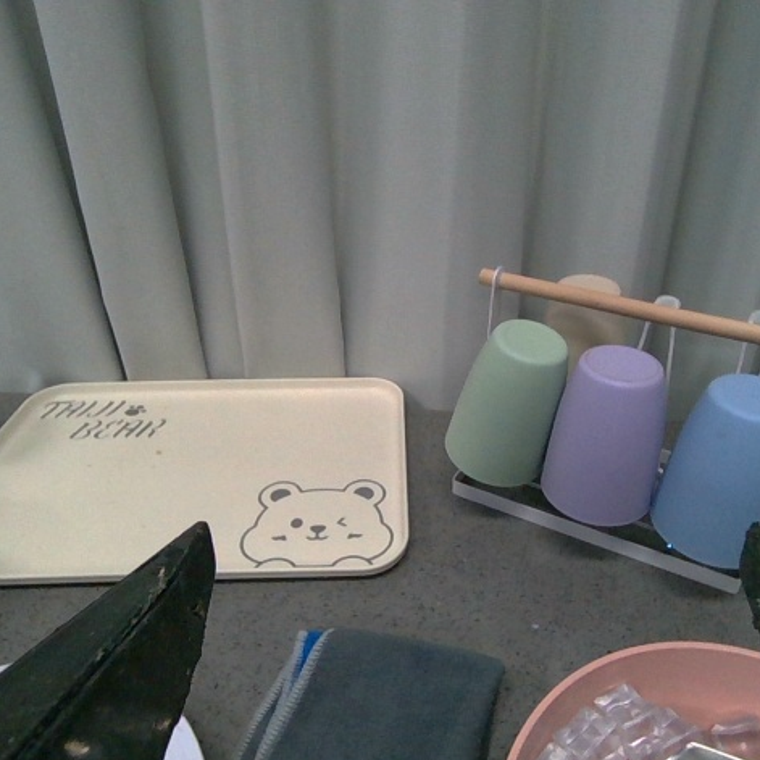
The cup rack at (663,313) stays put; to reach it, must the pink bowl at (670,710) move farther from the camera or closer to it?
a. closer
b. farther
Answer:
b
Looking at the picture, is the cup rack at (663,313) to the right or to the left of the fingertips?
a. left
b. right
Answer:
b
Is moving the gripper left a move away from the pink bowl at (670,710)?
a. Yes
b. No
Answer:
a
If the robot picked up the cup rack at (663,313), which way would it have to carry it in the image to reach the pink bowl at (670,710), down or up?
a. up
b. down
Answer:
b
